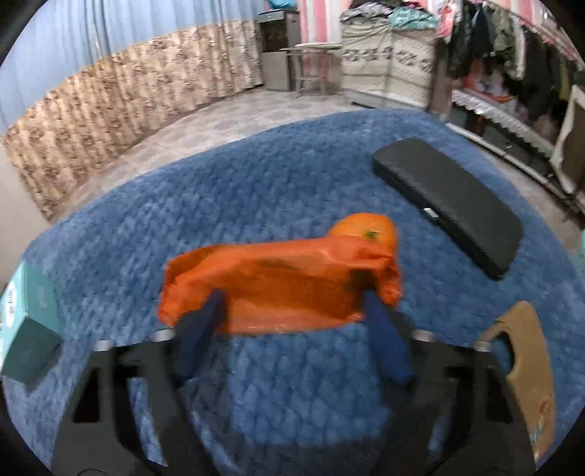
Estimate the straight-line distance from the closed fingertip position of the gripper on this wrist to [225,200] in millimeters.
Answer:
90

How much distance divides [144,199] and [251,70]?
279.5 centimetres

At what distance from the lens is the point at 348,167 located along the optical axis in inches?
7.50

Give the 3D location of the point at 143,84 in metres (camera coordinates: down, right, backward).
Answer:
(-1.362, -1.370, -1.394)

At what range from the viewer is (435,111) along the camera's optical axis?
1516 mm

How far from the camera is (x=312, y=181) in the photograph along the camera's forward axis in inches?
7.09

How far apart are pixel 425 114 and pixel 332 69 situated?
2.166 metres

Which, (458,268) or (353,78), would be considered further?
(353,78)

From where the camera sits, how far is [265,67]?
2122 mm

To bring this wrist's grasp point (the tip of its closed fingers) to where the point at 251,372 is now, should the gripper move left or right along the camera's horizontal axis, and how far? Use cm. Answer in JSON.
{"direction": "left", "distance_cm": 2.1}

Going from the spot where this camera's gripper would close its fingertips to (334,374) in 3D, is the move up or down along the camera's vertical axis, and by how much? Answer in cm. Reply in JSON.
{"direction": "down", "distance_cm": 3.5}

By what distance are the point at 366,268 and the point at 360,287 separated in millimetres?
10

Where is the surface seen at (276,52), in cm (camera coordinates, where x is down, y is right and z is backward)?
(-199.0, -17.7, -189.7)

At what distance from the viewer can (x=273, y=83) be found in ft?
7.316

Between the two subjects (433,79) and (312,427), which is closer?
(312,427)

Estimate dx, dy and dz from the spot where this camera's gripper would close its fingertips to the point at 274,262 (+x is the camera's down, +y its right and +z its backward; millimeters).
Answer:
(-21, -9, 20)

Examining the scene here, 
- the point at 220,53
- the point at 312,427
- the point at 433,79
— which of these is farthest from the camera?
the point at 220,53

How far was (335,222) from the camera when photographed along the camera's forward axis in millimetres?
156

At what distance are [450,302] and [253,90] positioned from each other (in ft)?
9.596

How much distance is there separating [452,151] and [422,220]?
0.135 metres

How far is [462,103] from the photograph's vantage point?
3.913 ft

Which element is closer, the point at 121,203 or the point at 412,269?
the point at 412,269

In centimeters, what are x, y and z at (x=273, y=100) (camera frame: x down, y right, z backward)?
(-132.6, -19.4, -198.2)

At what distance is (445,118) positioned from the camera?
4.796ft

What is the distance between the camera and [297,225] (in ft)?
0.511

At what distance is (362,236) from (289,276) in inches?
1.79

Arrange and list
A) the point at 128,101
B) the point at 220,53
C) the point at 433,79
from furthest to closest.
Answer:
the point at 220,53, the point at 128,101, the point at 433,79
